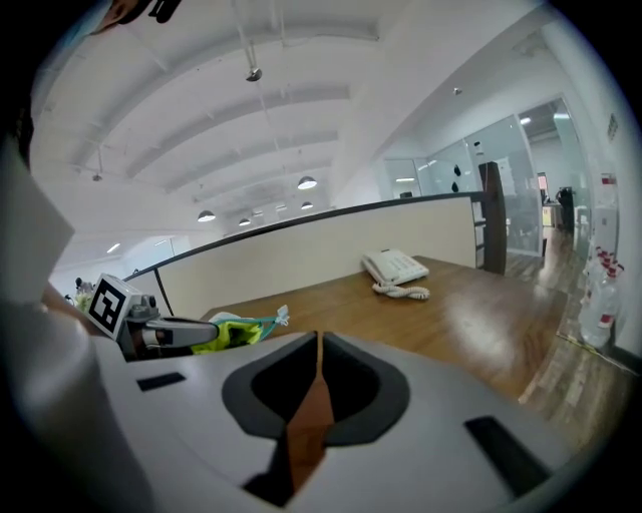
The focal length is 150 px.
I need the actual distance from the surface at x=308, y=287 to the surface at x=193, y=291, not the on-screen one.
About 0.54 m apart.
How much farther than the surface at x=308, y=287 is the surface at x=391, y=123 from the camera?
My estimate is 1.19 m.
How far off is the surface at x=242, y=177 from the surface at x=333, y=314?
5.09 m
